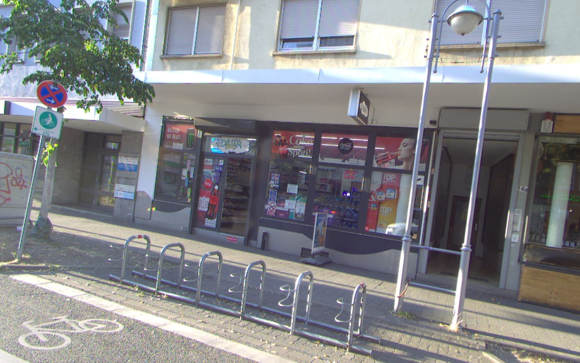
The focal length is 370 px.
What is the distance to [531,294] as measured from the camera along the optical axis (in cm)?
692

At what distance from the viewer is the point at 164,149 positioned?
1160cm

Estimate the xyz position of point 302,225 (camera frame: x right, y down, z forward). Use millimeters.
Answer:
(310, 1068, 9347)

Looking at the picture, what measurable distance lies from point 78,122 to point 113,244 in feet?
17.7

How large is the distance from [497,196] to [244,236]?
753 centimetres

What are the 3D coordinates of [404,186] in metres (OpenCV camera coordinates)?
(2.62, 0.11, 8.38)

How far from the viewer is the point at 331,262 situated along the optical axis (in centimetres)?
875

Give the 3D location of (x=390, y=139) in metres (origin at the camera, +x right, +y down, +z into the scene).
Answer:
(2.33, -0.91, 8.53)

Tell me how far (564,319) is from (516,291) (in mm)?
1115

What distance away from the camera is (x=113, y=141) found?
16.9 meters

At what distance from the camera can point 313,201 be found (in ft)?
30.3

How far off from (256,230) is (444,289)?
4.89 metres

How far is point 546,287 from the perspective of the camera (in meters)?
6.82

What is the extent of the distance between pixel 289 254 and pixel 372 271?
2.17m

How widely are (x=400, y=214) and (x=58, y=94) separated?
6.87 m

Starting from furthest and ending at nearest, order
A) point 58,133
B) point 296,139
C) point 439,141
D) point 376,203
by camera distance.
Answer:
point 296,139
point 376,203
point 439,141
point 58,133

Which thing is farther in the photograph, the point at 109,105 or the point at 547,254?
the point at 109,105

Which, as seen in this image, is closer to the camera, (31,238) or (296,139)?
(31,238)

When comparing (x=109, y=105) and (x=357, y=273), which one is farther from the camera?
(x=109, y=105)

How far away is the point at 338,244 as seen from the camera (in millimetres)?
8874

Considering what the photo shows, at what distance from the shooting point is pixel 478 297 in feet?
23.0

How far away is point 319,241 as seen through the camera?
342 inches

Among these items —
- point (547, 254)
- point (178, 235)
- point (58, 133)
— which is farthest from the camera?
point (178, 235)
